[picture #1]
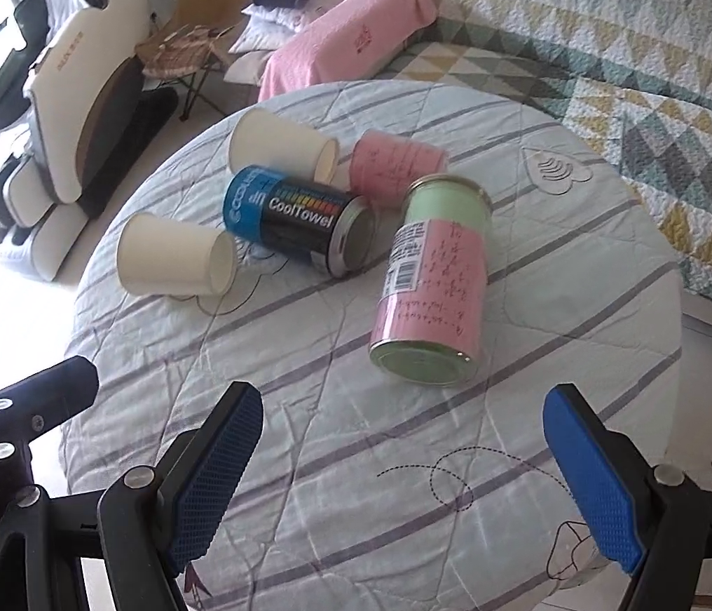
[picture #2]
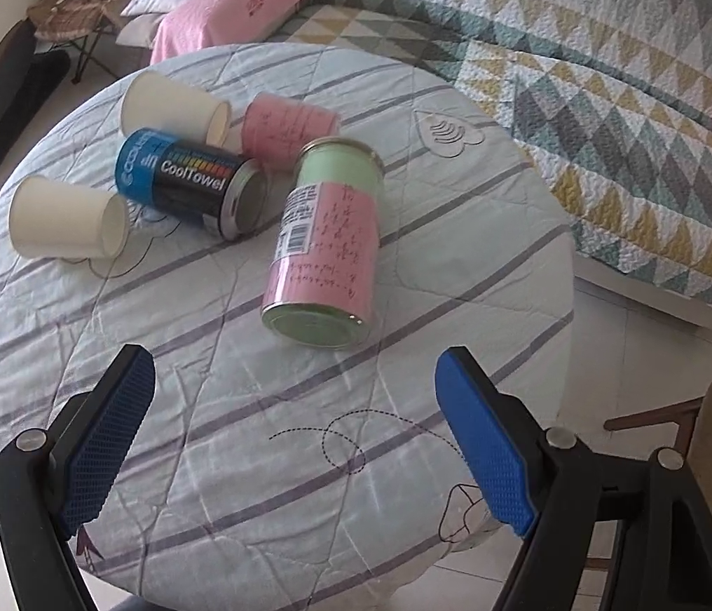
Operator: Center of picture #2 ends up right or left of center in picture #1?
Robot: Right
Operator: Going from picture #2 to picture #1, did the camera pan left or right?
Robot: Left
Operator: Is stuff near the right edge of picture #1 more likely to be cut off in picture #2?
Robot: No
